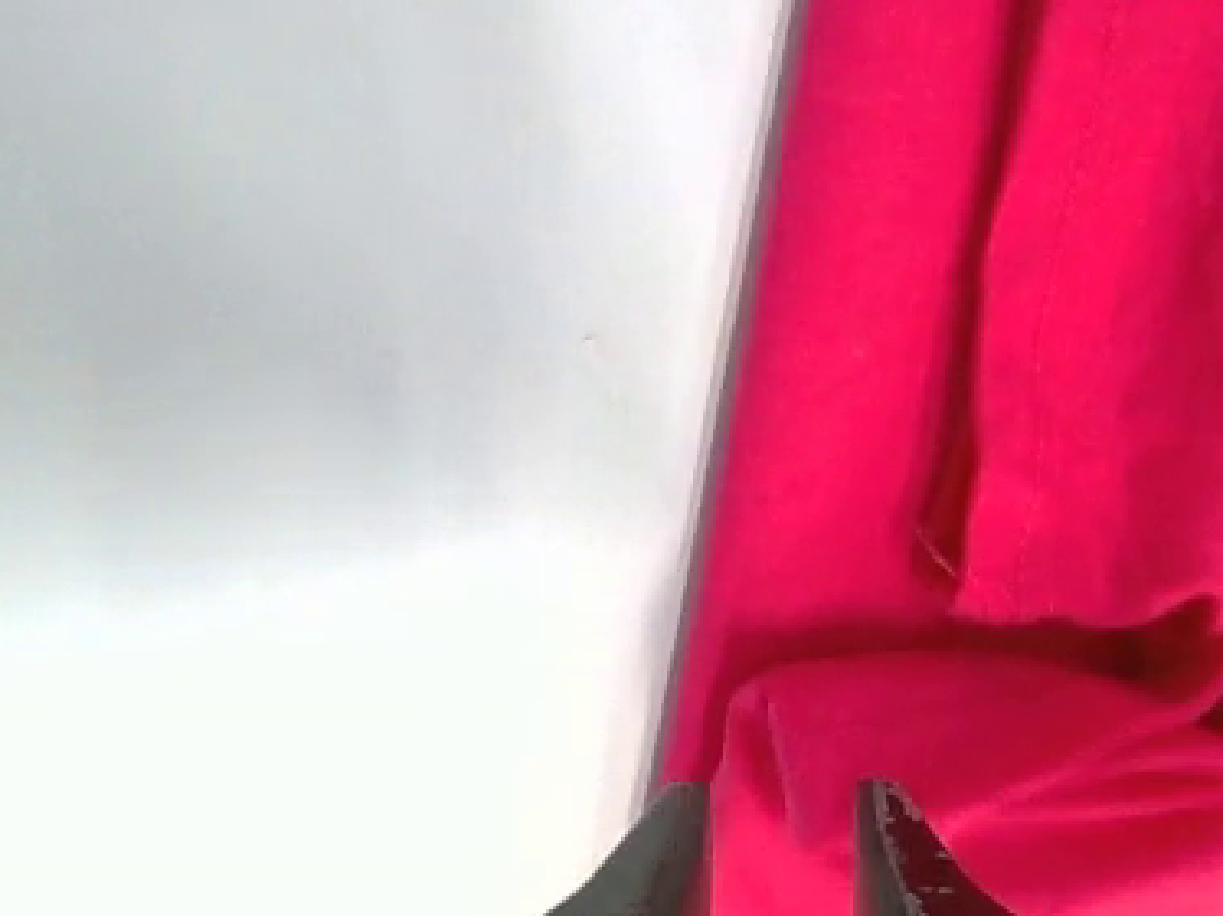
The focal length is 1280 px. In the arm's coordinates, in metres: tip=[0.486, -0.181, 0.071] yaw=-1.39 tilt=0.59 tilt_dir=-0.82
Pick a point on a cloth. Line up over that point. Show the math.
Cloth: pixel (1221, 201)
Where the gripper would land: (585, 595)
Gap right in the image ~ 0.105 m
Gap up in the image ~ 0.046 m
Image right, in the arm's axes = (cos(yaw), sin(yaw)) = (cos(-1.39), sin(-1.39)) = (0.180, -0.984)
Image up, in the arm's axes = (-sin(yaw), cos(yaw)) = (0.984, 0.180)
Move = gap right * image right + gap up * image up = 0.105 * (0.180, -0.984) + 0.046 * (0.984, 0.180) = (0.064, -0.095) m
Target = tip + move = (0.486, -0.181) + (0.064, -0.095) = (0.550, -0.276) m
Length of the move = sqrt(0.064**2 + (-0.095)**2) = 0.115 m
Lined up to begin with (within 0.02 m)? 0.115 >= 0.02, so no
